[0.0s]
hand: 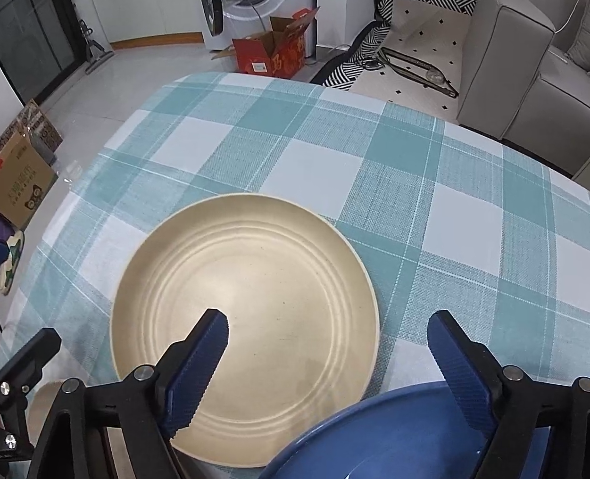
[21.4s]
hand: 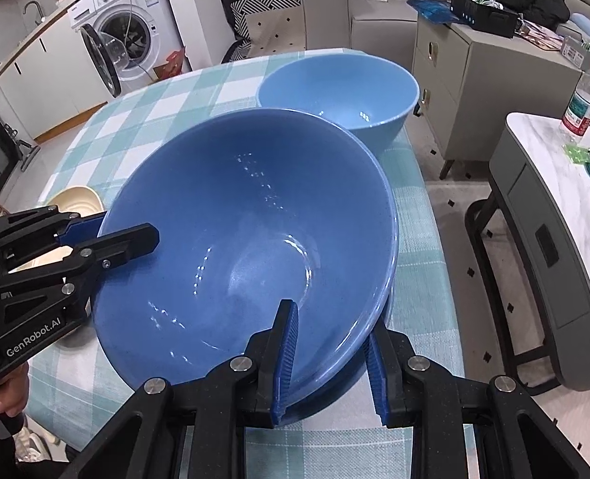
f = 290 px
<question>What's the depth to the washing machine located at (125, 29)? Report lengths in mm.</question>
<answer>approximately 998 millimetres</answer>
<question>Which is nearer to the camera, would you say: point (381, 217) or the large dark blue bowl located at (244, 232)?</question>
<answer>point (381, 217)</answer>
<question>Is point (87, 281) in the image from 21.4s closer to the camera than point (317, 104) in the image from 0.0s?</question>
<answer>yes</answer>
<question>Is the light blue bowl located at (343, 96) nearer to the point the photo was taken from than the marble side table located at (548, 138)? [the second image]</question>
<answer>yes</answer>
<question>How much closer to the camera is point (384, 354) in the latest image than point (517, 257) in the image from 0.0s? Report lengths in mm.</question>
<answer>127 millimetres</answer>
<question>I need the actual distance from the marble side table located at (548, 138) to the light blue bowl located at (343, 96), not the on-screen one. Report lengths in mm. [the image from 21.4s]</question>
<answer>approximately 490 millimetres</answer>
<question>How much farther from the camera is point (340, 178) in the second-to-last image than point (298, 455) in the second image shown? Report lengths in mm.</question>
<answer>86 millimetres</answer>
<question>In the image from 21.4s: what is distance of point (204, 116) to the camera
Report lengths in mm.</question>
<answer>approximately 422 millimetres</answer>
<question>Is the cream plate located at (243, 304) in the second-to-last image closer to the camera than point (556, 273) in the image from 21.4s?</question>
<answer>yes</answer>
